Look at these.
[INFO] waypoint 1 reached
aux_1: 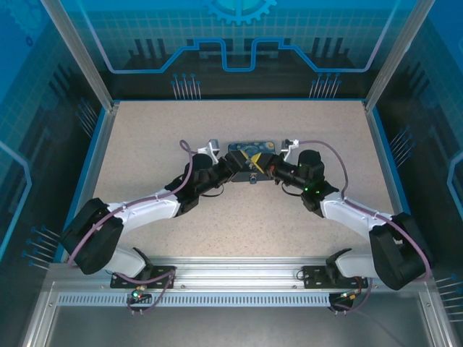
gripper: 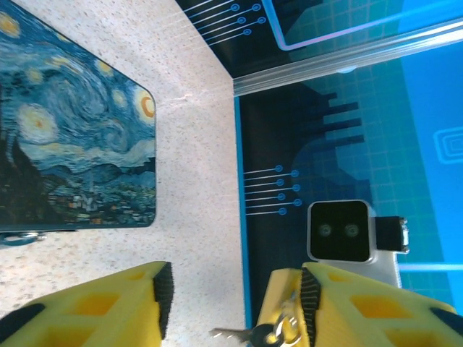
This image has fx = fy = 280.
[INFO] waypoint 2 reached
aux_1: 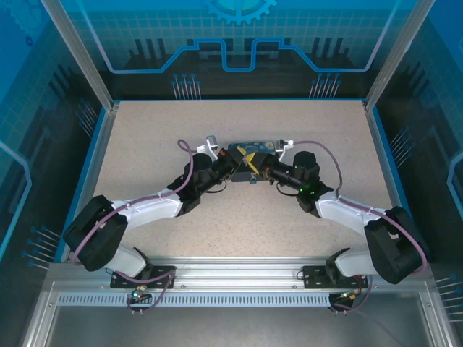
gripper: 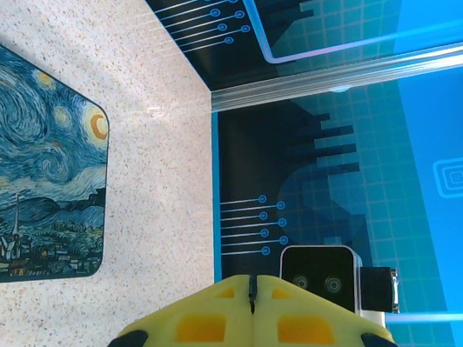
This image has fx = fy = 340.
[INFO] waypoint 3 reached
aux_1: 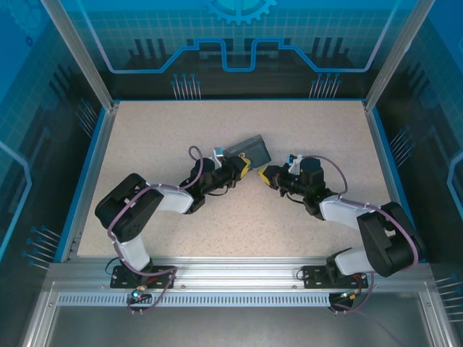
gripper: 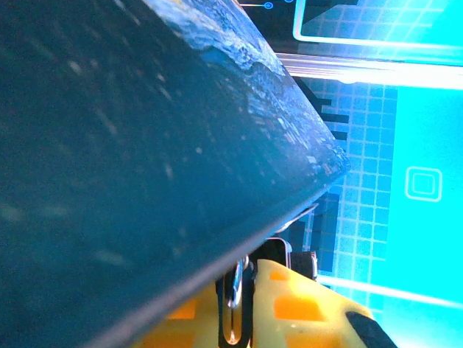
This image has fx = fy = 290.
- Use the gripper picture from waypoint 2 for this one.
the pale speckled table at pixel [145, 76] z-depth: 19.7 inches
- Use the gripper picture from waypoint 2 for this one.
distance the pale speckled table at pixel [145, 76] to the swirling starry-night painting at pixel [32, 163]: 12.9 inches
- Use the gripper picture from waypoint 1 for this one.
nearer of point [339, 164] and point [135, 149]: point [135, 149]
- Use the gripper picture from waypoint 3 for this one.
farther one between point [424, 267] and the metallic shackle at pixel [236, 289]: point [424, 267]
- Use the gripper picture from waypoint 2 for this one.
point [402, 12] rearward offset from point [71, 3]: 8.9 inches
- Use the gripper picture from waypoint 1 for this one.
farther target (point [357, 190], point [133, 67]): point [357, 190]
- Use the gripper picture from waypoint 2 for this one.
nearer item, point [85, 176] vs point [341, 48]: point [85, 176]
